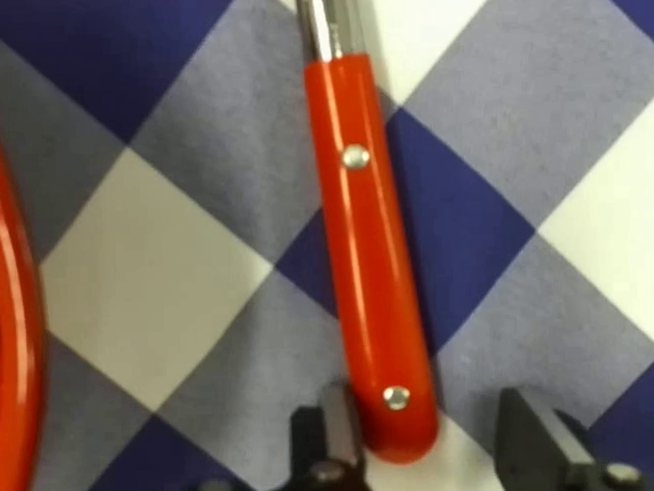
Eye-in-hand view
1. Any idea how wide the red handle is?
roughly 16 millimetres
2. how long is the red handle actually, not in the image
roughly 85 millimetres
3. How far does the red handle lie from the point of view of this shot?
roughly 155 millimetres
